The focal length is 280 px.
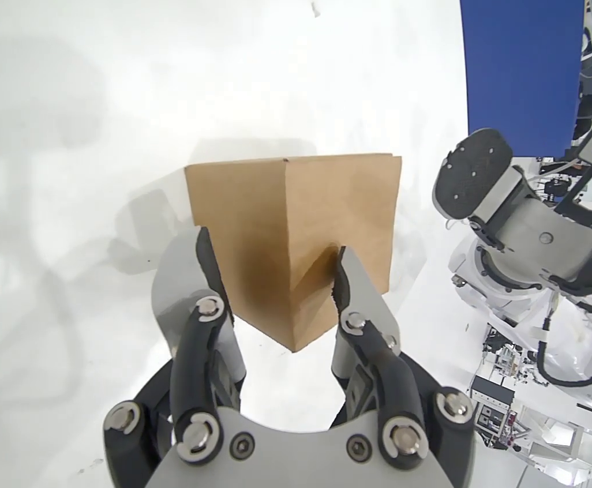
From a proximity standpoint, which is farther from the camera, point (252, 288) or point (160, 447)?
point (252, 288)

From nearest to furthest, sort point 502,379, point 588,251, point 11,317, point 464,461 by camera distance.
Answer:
point 464,461, point 11,317, point 588,251, point 502,379

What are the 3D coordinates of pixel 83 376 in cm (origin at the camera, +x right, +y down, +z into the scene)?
(-10.9, 6.8, 13.4)

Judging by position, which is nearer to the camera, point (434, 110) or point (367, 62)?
point (367, 62)

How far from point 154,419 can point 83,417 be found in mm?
106

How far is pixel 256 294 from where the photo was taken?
0.438 ft

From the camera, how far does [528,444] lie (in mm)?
5141

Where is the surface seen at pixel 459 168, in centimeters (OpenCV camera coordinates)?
(10.6, -4.9, 17.7)

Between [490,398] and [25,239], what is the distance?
770.3 centimetres

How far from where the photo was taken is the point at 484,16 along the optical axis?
2.430 feet

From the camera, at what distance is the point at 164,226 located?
15.1cm

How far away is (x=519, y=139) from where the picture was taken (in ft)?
2.933

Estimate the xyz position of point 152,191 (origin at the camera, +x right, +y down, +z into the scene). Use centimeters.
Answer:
(-7.5, -2.7, 14.4)

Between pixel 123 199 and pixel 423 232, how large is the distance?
1.239 feet

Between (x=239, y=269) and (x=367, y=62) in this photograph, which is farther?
(x=367, y=62)

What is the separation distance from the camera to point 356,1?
0.220 m

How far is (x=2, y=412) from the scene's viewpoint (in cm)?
11.1

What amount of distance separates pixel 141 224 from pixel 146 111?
0.056m

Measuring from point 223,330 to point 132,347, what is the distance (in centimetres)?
9.8

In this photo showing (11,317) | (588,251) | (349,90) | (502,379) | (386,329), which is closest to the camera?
(386,329)

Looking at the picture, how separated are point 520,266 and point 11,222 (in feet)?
0.991

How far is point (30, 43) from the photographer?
101 mm

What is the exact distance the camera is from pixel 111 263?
136 millimetres
